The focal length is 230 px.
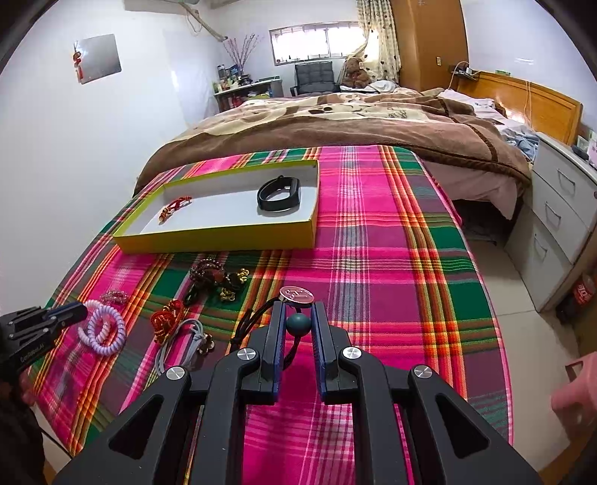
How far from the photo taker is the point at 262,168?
0.331 metres

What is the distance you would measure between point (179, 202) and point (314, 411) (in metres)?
0.345

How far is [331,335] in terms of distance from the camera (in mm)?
86

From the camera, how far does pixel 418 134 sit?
2.170 ft

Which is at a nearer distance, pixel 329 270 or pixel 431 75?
pixel 329 270

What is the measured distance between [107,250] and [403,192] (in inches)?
18.25

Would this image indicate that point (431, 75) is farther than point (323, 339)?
Yes

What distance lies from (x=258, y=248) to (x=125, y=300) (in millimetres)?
167

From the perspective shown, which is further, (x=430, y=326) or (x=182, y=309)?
(x=182, y=309)

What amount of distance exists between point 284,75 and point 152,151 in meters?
1.915

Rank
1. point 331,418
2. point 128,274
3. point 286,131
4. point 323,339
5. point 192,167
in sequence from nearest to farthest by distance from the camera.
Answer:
point 323,339 → point 331,418 → point 128,274 → point 192,167 → point 286,131

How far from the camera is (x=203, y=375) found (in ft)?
0.207

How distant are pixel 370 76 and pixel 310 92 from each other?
0.776 metres

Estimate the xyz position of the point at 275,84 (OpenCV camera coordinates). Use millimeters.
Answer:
(-277, -1926, 2322)

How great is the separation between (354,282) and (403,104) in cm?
122.4

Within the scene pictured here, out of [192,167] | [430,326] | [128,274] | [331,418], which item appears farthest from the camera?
[192,167]

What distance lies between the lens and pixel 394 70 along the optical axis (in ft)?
6.544

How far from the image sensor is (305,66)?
2204 millimetres

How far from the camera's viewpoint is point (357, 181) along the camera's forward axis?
31.9 cm

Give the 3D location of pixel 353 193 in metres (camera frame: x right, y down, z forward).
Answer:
(0.072, -0.065, 0.295)

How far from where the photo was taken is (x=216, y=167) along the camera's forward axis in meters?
0.456

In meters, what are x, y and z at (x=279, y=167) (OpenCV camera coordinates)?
(-0.028, -0.110, 0.326)

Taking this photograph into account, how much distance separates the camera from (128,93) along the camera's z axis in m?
1.133
